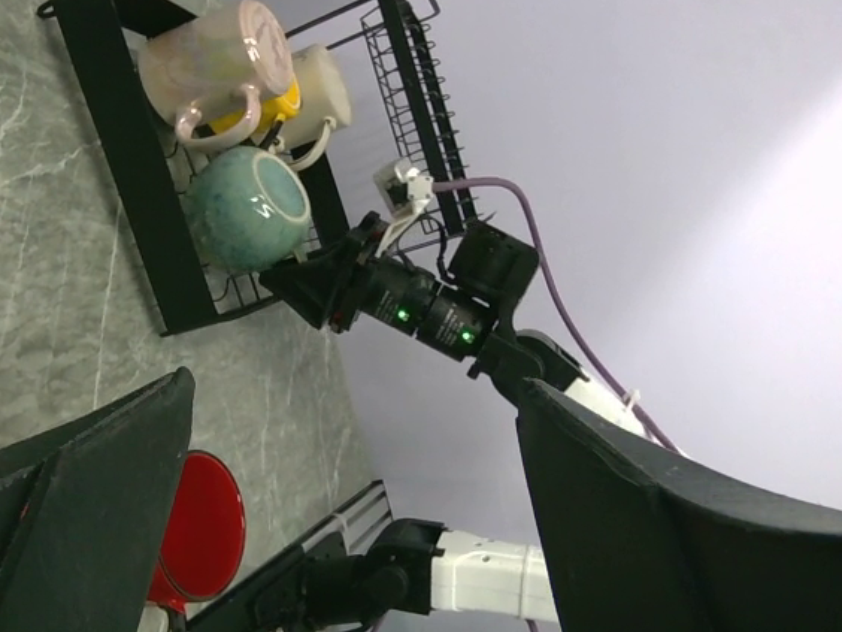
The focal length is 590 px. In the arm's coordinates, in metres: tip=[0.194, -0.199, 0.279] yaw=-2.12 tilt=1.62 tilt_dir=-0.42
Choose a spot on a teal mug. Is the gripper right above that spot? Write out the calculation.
Teal mug: at (248, 202)
Spot straight below the gripper: left of the image
Offset right in the image ≈ 0.086 m
Offset up in the image ≈ 0.317 m
Image right, in the arm's axes = (cos(yaw), sin(yaw)) = (cos(-2.12), sin(-2.12)) = (-0.522, -0.853)
Image up, in the arm's axes = (-sin(yaw), cos(yaw)) = (0.853, -0.522)
Move = offset right * image right + offset up * image up = 0.086 * (-0.522, -0.853) + 0.317 * (0.853, -0.522) = (0.226, -0.239) m
Target = tip + move = (0.194, -0.199) + (0.226, -0.239) = (0.420, -0.438) m
Distance to move = sqrt(0.226^2 + (-0.239)^2) = 0.329 m
Lined up (within 0.02 m)? 0.329 >= 0.02, so no
